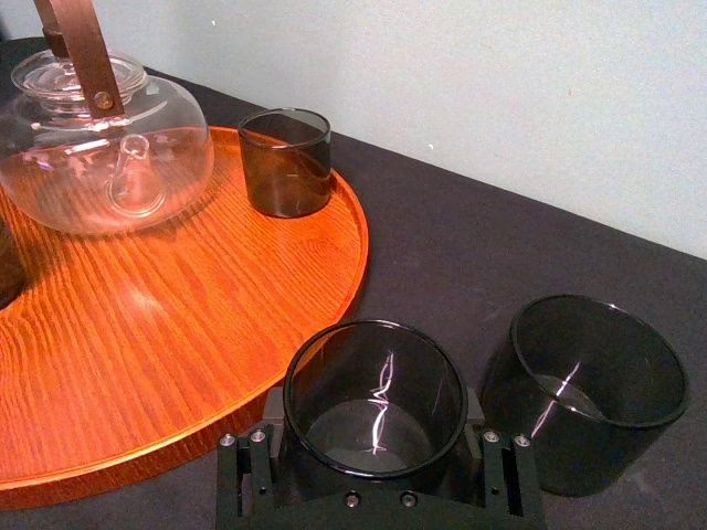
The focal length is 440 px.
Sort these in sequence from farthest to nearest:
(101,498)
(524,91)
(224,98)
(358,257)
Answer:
1. (224,98)
2. (524,91)
3. (358,257)
4. (101,498)

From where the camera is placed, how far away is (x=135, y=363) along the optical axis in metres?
0.222

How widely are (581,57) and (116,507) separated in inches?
14.79

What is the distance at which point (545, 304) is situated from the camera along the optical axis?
0.628 feet

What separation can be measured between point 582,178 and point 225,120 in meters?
0.358

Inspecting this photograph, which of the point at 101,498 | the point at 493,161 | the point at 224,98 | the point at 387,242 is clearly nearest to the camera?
the point at 101,498

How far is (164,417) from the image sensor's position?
20.0 centimetres

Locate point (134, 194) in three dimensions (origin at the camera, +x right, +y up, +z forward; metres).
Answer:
(-0.143, 0.050, 0.280)

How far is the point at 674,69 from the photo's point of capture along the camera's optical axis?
0.903 ft

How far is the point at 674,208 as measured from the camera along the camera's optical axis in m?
0.314

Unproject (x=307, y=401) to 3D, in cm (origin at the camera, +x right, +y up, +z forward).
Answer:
(-2.1, -5.5, 18.4)

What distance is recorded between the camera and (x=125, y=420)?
0.199 meters

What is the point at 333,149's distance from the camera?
426mm

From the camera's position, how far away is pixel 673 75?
0.277m

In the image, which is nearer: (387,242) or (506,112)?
(387,242)

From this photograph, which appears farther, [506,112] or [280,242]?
[506,112]

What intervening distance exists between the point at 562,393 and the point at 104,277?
0.899 ft

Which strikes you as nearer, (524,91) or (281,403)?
(281,403)

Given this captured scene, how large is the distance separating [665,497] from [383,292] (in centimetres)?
16.8

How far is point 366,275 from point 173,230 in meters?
0.146

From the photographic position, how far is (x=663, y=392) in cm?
16.6

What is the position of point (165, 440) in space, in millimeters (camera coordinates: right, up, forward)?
(-77, -68, 175)

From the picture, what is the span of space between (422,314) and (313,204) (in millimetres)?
123
